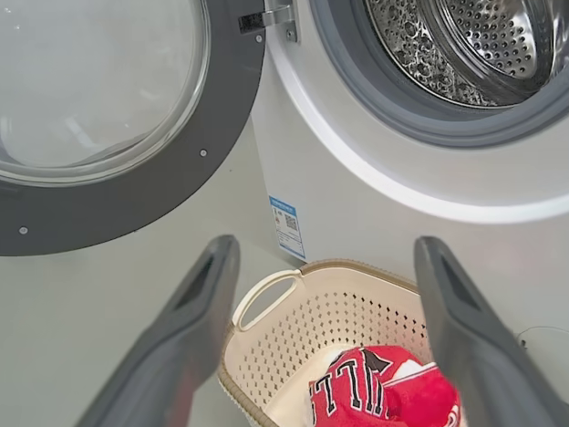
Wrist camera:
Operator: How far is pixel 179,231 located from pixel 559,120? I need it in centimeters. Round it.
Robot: 80 centimeters
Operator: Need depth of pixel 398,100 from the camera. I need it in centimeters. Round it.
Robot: 50 centimeters
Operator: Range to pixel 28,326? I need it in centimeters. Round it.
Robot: 82 centimeters
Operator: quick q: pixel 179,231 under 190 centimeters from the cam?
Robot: Yes
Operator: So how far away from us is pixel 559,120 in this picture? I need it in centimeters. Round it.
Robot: 39 centimeters
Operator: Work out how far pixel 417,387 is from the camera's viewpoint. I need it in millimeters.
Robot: 462 millimeters
